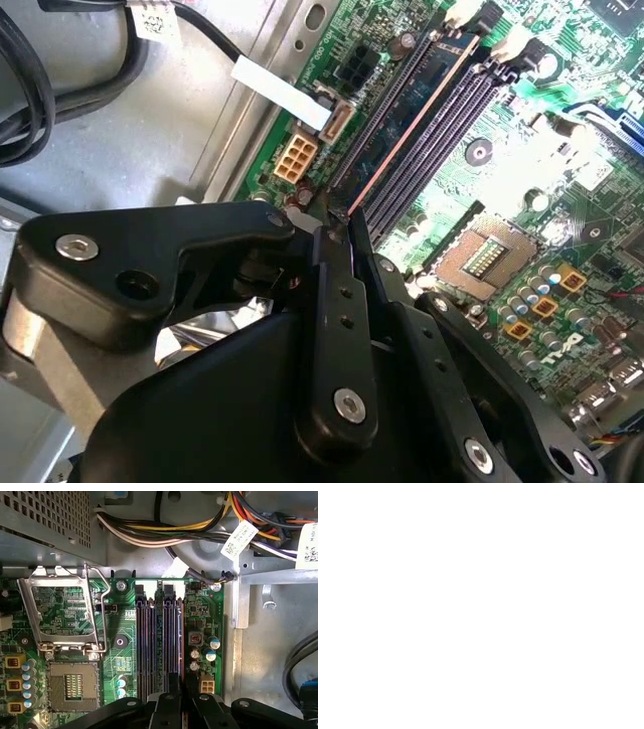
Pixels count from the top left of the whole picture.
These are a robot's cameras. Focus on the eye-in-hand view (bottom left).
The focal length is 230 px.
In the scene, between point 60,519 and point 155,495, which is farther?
point 155,495

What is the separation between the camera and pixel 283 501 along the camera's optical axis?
0.14 metres

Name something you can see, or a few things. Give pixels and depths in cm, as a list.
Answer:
- socket (72, 686): 18.7 cm
- power supply (34, 502): 8.2 cm

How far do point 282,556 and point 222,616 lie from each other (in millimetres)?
59

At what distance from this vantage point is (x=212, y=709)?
10.0cm

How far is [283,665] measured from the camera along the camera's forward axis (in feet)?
0.66

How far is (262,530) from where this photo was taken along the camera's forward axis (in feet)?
0.51

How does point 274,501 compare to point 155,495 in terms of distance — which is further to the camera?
point 155,495

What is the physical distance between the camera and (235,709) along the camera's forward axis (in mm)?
102

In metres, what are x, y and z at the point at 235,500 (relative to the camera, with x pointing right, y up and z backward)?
(0.045, 0.065, -0.137)

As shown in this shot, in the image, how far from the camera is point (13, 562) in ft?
0.50

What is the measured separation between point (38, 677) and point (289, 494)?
21.6cm

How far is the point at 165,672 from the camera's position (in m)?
0.17

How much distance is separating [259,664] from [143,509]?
0.16 metres

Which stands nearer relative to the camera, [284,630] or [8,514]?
[8,514]

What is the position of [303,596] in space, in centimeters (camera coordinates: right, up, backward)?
(12.2, 1.2, -19.4)

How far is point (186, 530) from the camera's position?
0.17m

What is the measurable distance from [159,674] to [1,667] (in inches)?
4.94
